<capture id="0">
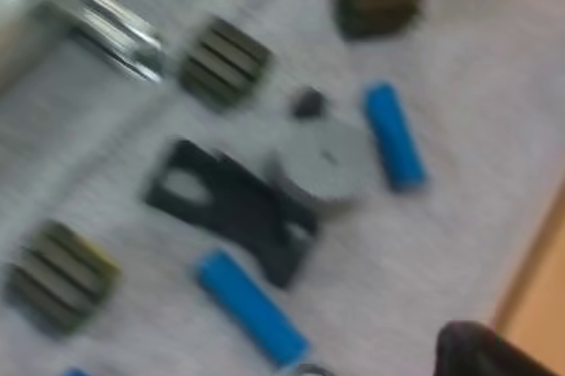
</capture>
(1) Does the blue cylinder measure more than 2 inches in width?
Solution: no
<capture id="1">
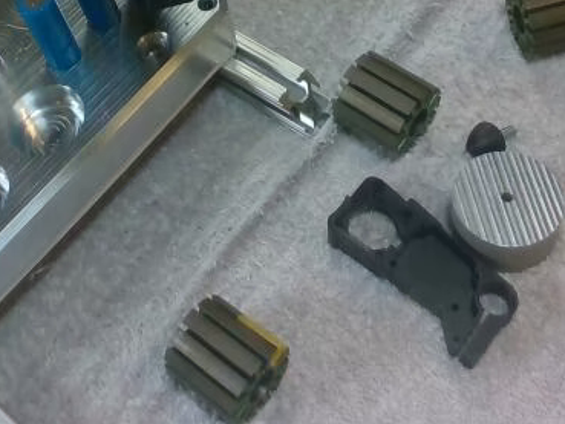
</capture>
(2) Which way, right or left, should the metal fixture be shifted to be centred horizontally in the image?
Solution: left
